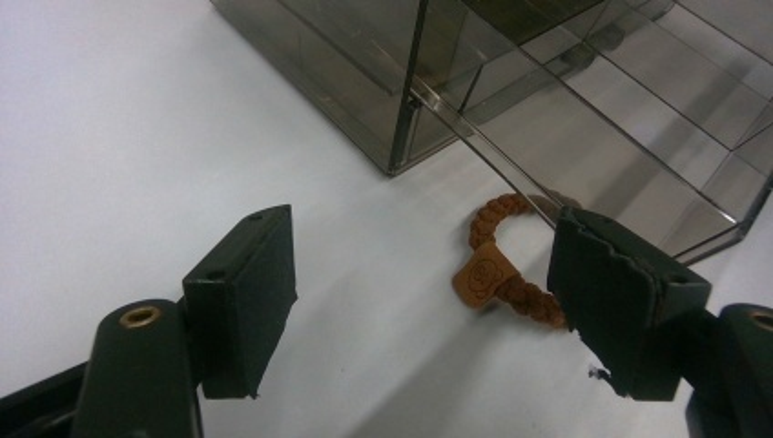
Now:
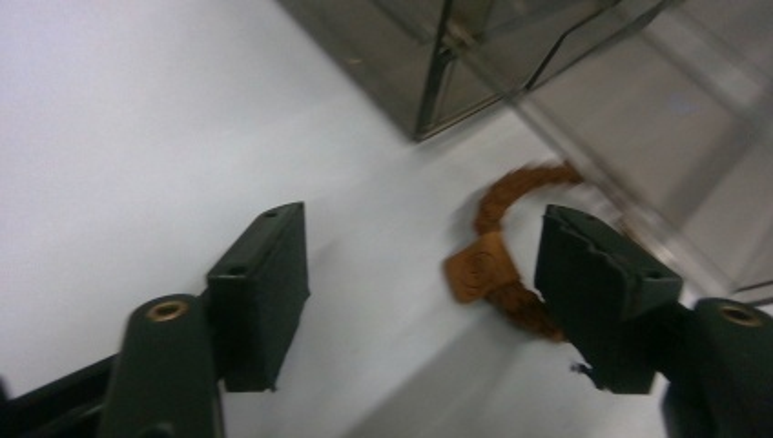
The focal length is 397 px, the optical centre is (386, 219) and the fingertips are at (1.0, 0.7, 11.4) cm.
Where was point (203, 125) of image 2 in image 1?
[191, 168]
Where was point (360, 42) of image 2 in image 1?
[334, 88]
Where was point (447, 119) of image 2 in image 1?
[416, 157]
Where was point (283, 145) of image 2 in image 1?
[268, 183]
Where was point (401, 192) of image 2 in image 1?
[380, 222]
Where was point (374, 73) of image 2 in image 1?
[349, 116]
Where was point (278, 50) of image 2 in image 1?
[259, 97]
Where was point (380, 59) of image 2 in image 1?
[353, 102]
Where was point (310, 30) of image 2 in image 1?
[289, 78]
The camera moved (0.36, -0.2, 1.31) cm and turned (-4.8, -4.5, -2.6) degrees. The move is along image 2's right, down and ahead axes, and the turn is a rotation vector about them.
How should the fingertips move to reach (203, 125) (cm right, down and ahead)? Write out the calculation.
In image 1: (191, 168)
Lens distortion: small
With the camera's turn undone = (191, 168) rotated by (4.8, 4.5, 2.6) degrees = (229, 128)
Disparity in x = 229 - 203 = 26 px
Pixels from centre = 229 - 386 = -157 px
Depth = (focal length * move right - pixels from centre * move ahead) / disparity = (397 * 0.36 - (-157) * 1.31) / 26 = (142.92 - (-205.67)) / 26 = 348.59 / 26 = 13.4 cm
Right of the camera = (x - centre x) * depth / focal length = (203 - 386) * 13.4 / 397 = -6.2 cm
Down from the camera = (y - centre y) * depth / focal length = (125 - 219) * 13.4 / 397 = -3.2 cm
From the fingertips = (right, down, depth) - fingertips = (-6.2, -3.2, 13.4) - (1.0, 0.7, 11.4) = (-7.2, -3.9, 2.0) cm
Would the fingertips close on that exact spot? no
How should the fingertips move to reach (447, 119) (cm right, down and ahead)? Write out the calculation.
In image 1: (416, 157)
Lens distortion: small
With the camera's turn undone = (416, 157) rotated by (4.8, 4.5, 2.6) degrees = (452, 124)
Disparity in x = 452 - 447 = 5 px, too small to triangulate
Depth by eye ≈ 12.9 cm
Right of the camera = (x - centre x) * depth / focal length = (447 - 386) * 12.9 / 397 = 2.0 cm
Down from the camera = (y - centre y) * depth / focal length = (119 - 219) * 12.9 / 397 = -3.2 cm
From the fingertips = (right, down, depth) - fingertips = (2.0, -3.2, 12.9) - (1.0, 0.7, 11.4) = (1.0, -3.9, 1.5) cm
Would the fingertips close on that exact spot? no
